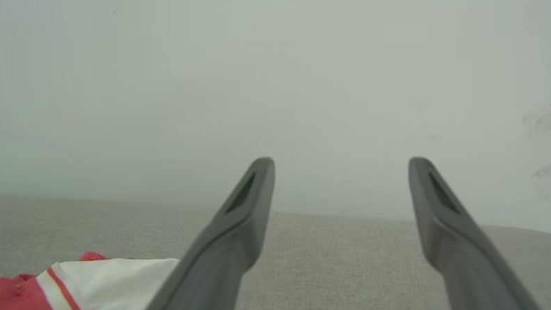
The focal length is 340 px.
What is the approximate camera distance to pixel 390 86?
53.8 centimetres

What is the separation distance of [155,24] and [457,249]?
0.620 meters

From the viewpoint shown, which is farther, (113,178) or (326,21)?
(113,178)

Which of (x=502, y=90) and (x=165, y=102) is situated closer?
(x=502, y=90)

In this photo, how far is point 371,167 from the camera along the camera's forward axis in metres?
0.592

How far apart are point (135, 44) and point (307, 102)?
0.305m

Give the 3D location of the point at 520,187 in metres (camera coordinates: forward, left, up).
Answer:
(0.544, -0.442, -0.061)

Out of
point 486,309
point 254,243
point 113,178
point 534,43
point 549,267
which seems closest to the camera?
point 486,309

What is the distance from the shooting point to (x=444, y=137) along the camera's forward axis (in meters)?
0.545

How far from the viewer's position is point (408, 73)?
1.722 feet

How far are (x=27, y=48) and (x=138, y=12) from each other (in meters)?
0.226

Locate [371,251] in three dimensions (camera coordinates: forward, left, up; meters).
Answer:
(0.371, -0.108, -0.109)

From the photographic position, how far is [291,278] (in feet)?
1.091

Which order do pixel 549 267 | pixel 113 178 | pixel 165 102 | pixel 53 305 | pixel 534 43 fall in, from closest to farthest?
pixel 53 305 < pixel 549 267 < pixel 534 43 < pixel 165 102 < pixel 113 178

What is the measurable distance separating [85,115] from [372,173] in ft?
1.756

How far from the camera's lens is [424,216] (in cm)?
8.3

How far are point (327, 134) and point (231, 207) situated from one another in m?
0.508

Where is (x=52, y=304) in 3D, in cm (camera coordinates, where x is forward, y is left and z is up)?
(24.9, 14.7, -9.9)

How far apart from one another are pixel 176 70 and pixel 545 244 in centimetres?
61.7

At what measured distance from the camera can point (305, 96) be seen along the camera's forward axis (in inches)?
22.65

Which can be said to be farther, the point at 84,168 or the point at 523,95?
the point at 84,168

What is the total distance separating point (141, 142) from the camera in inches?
26.49

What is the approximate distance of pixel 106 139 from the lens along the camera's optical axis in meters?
0.687
